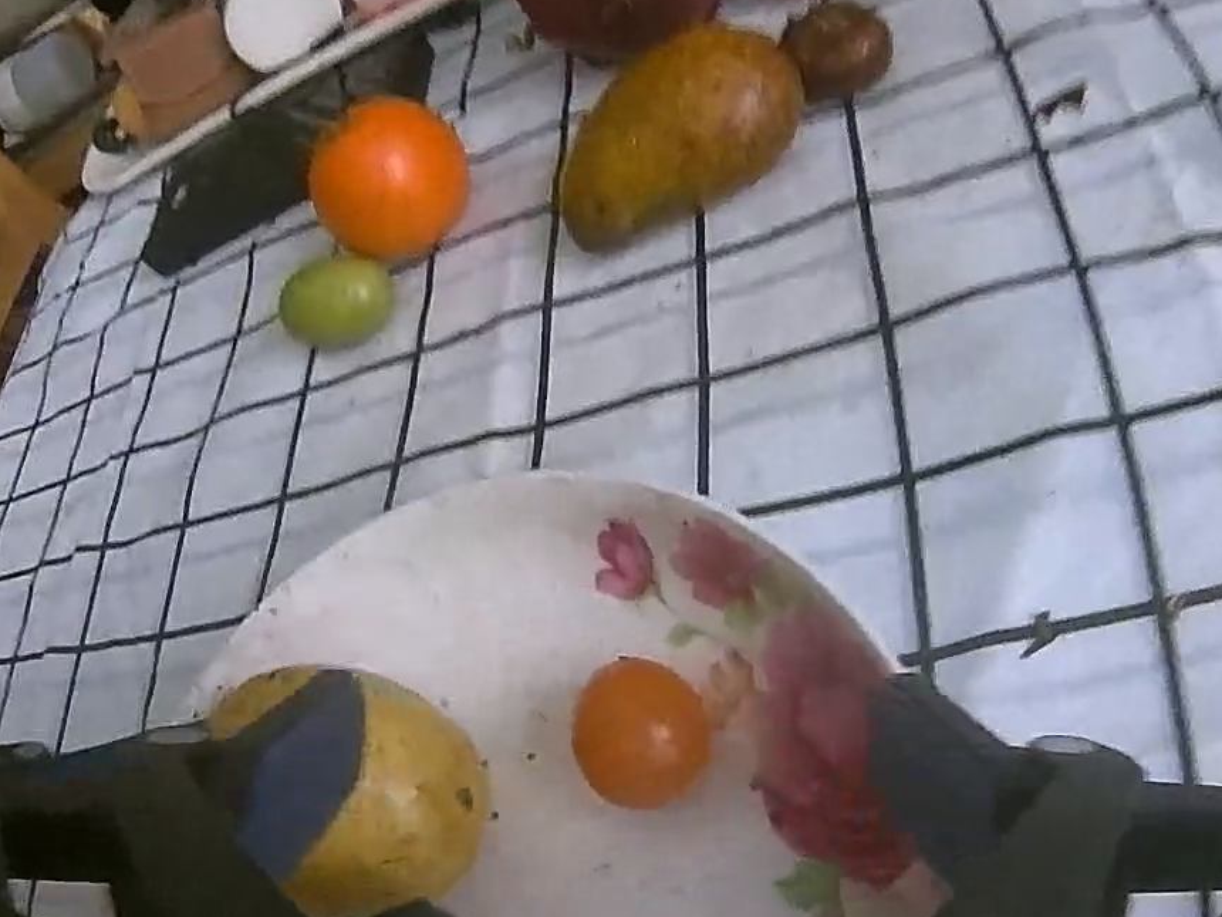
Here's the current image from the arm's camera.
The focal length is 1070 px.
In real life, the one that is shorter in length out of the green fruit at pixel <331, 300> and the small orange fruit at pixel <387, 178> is the green fruit.
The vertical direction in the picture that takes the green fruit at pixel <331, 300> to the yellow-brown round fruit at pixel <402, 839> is down.
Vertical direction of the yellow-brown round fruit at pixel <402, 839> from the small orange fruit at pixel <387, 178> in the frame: down
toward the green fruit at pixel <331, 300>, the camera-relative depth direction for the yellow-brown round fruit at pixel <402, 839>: farther
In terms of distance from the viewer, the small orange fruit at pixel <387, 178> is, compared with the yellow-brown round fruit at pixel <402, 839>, farther.
